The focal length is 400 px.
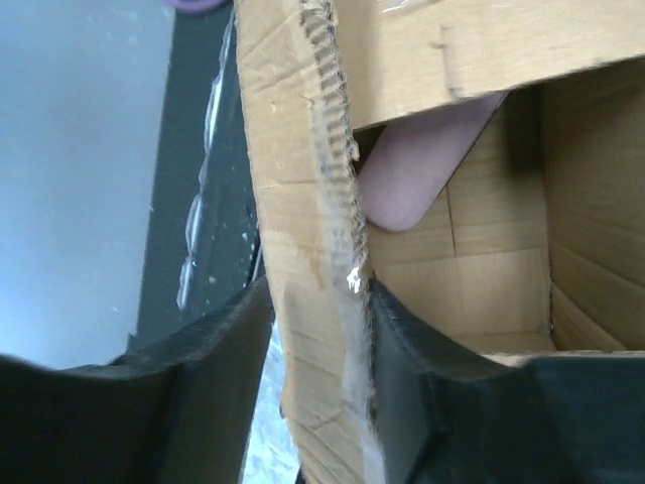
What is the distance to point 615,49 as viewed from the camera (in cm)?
12.6

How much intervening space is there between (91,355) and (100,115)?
275 mm

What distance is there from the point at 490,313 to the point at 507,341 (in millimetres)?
26

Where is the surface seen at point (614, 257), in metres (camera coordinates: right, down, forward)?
(0.144, 0.009, 0.199)

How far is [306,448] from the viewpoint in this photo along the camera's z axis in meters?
0.160

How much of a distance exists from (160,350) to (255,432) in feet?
1.289

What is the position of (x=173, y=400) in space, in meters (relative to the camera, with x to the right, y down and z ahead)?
(-0.026, 0.026, 0.064)

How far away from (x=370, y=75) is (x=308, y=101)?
0.108ft

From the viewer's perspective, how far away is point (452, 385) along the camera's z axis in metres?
0.048

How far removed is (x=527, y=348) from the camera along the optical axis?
0.317m

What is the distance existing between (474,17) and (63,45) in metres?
0.419

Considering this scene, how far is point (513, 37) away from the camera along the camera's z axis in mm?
134

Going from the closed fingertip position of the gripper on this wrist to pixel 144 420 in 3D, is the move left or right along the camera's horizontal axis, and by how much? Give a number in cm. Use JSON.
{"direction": "left", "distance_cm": 2.1}

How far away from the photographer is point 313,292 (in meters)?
0.133

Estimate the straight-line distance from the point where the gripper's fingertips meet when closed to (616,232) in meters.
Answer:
0.155

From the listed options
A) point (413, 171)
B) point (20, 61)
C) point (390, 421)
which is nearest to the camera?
point (390, 421)

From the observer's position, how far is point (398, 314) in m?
0.107

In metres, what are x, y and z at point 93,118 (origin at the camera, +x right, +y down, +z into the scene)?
(-0.240, -0.123, 0.396)

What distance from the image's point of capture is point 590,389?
0.032 metres

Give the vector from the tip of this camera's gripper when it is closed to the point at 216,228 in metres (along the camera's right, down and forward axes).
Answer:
(-0.106, -0.030, 0.236)

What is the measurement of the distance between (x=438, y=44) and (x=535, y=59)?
0.108 ft

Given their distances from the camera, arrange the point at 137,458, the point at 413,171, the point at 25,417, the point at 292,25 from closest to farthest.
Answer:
the point at 25,417 < the point at 137,458 < the point at 292,25 < the point at 413,171

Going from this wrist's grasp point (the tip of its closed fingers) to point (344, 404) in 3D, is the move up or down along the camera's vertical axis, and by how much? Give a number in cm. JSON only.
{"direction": "down", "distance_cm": 3.8}

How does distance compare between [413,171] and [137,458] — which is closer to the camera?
[137,458]

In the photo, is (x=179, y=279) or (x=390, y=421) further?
(x=179, y=279)

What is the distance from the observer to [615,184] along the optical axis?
0.189m

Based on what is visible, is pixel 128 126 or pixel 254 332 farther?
pixel 128 126
